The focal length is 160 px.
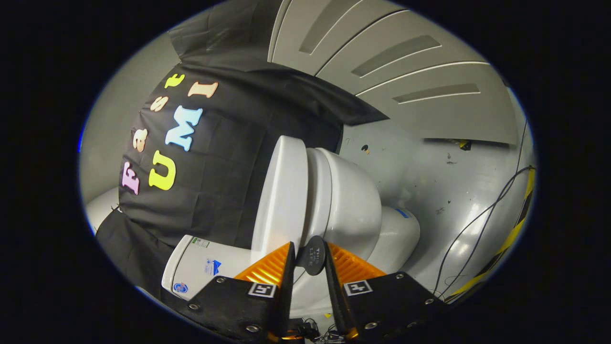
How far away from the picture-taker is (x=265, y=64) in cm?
66.0

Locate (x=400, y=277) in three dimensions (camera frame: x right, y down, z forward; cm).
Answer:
(5.2, 6.6, 6.1)

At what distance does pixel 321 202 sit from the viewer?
0.544ft

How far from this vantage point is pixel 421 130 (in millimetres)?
317

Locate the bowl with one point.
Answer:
(355, 205)

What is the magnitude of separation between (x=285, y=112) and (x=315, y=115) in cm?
21.0

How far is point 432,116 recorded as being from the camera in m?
0.223

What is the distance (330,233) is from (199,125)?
3.915 feet

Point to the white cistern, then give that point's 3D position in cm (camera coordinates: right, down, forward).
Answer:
(205, 265), at (-32.2, 30.3, 31.9)

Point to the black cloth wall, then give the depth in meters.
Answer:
(209, 157), 0.903 meters

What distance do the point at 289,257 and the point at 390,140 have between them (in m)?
0.674

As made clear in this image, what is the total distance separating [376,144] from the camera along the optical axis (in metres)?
0.684

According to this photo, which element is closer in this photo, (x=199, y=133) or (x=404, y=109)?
(x=404, y=109)

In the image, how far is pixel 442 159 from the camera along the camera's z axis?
36.4cm

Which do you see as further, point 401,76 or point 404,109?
point 404,109

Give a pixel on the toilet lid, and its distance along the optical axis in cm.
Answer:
(281, 191), 15.4 cm

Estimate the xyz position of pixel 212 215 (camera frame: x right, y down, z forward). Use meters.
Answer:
(-0.709, 0.305, 0.942)

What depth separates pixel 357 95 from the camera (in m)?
0.290

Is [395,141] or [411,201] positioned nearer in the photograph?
[411,201]

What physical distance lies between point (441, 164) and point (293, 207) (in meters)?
0.486

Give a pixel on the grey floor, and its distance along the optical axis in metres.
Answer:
[430, 191], 0.383 metres

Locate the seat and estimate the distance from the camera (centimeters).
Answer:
[319, 191], 17.1 centimeters

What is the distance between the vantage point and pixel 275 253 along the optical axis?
11.7 centimetres
